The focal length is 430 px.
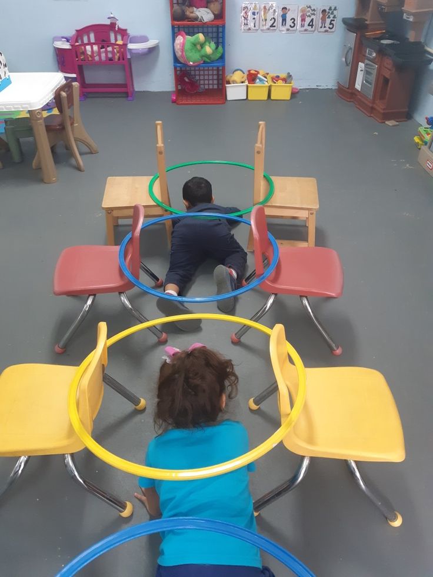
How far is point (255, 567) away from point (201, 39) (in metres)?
5.10

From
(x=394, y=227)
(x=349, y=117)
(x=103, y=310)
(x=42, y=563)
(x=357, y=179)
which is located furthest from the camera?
(x=349, y=117)

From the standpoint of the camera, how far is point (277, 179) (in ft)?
9.61

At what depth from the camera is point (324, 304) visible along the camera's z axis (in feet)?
8.20

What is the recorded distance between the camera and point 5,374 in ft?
5.17

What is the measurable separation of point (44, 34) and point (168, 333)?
4881 millimetres

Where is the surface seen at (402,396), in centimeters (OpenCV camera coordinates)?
(86, 50, 199)

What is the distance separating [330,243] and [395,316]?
2.53 feet

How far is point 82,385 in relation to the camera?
118 cm

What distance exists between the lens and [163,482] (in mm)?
1264

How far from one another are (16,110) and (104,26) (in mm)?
2569

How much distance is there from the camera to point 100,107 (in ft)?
17.2

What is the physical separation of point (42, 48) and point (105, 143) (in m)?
2.13

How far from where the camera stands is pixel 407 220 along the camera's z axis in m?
3.20

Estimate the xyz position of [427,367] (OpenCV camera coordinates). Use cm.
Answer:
(105, 39, 212)

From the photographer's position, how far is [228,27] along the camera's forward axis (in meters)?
5.26

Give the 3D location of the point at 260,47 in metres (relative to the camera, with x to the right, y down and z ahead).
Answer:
(0.55, -3.04, 5.41)

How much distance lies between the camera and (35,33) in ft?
17.4

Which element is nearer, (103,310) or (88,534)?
(88,534)

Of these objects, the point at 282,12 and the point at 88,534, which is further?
the point at 282,12

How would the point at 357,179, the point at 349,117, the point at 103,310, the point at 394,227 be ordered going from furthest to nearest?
the point at 349,117 > the point at 357,179 > the point at 394,227 > the point at 103,310

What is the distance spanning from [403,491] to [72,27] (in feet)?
19.5

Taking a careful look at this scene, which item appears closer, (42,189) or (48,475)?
(48,475)
